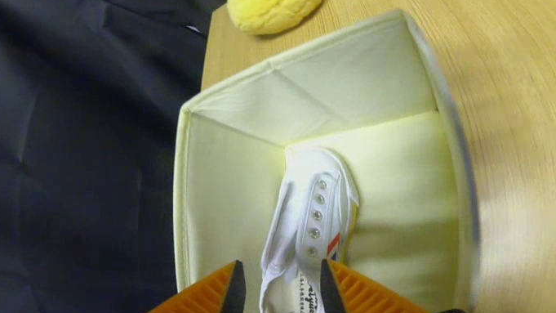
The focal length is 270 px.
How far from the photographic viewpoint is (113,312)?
1.769 feet

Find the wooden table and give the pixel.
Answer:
[546,97]

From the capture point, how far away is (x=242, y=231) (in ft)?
0.765

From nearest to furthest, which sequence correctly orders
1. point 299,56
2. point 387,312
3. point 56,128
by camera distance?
point 387,312 < point 299,56 < point 56,128

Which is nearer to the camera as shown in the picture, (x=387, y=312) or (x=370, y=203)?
(x=387, y=312)

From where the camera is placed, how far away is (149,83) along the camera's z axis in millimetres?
777

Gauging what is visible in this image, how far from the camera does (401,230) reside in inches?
9.31

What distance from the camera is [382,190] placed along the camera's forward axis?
257 mm

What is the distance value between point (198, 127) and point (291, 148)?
0.135 meters

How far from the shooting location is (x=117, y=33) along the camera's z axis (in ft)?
2.150

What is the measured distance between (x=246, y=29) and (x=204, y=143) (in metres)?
0.266

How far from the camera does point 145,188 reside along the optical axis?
73.3 cm

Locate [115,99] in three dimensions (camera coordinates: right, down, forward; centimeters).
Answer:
(-49.7, -20.1, 69.6)

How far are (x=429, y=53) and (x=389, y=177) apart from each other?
0.176 meters

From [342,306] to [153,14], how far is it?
0.951 meters

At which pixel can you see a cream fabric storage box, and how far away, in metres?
(318, 73), 0.166 metres

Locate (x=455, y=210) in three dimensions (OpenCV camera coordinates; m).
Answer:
(0.165, 0.058, 0.207)

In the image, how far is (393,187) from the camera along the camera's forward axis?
0.821ft

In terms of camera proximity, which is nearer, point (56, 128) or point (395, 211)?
point (395, 211)
